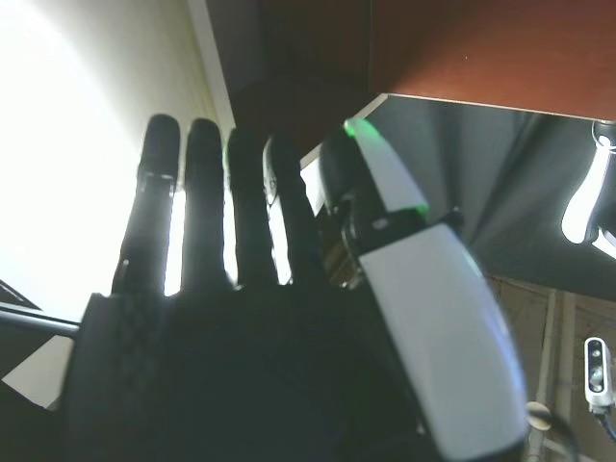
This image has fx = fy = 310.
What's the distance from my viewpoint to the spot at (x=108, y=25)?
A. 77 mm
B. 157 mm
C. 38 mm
B
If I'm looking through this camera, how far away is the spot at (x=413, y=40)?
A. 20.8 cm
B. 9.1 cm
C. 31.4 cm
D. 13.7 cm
C
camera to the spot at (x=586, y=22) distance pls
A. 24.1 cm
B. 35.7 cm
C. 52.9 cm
A
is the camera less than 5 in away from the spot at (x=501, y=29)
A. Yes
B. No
B
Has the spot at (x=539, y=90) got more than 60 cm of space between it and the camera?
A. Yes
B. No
B
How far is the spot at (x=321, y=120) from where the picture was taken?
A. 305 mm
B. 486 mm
A
